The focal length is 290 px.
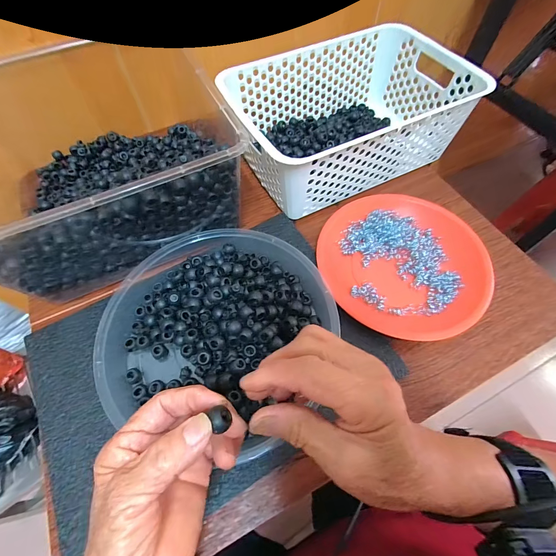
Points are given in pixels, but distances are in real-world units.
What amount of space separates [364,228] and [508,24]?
54.1 centimetres

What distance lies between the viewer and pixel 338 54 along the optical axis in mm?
439

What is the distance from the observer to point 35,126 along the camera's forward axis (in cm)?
44.6

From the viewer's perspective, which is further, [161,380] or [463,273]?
[463,273]

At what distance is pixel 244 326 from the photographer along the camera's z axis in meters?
0.294

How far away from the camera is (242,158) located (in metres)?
0.461

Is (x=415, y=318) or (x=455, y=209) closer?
(x=415, y=318)

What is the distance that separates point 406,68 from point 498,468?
52.0 cm

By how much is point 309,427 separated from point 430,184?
0.406m

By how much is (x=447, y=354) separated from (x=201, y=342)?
0.862 ft

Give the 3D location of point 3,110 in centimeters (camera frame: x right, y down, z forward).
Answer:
(-38.6, -23.5, 41.5)

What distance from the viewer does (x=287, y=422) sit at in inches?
6.79

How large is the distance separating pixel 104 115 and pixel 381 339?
21.03 inches

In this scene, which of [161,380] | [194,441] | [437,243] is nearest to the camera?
[194,441]

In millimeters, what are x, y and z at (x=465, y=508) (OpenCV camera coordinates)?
(109, 133, 171)

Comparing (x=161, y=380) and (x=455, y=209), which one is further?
(x=455, y=209)

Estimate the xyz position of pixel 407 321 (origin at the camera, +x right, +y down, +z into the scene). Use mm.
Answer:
(143, 48, 328)

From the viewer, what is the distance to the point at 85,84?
17.26 inches

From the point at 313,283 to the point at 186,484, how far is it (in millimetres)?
211

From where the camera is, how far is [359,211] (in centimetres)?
39.7

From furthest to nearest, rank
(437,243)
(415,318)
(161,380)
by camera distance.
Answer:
(437,243) → (415,318) → (161,380)

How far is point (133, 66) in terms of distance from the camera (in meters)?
0.447

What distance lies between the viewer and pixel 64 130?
1.535 feet
